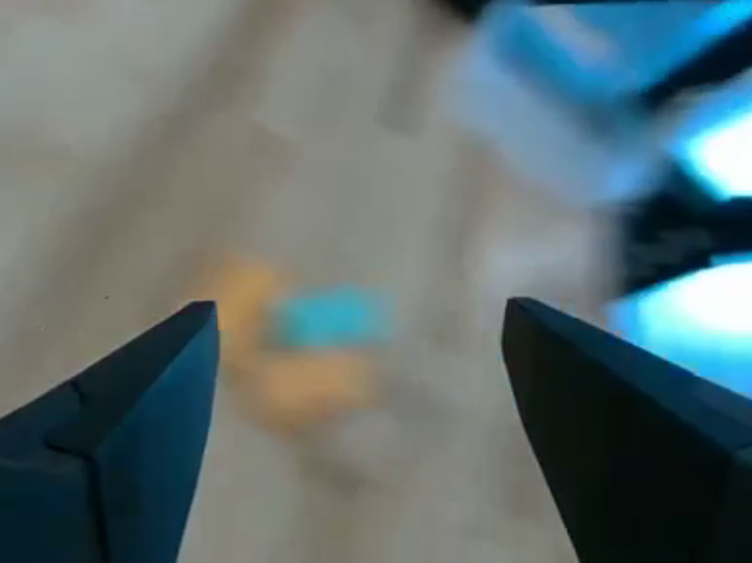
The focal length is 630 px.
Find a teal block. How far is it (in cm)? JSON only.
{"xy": [331, 319], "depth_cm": 35.7}
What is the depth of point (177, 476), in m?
0.084
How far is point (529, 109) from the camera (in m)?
0.578
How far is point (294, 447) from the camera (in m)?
0.325
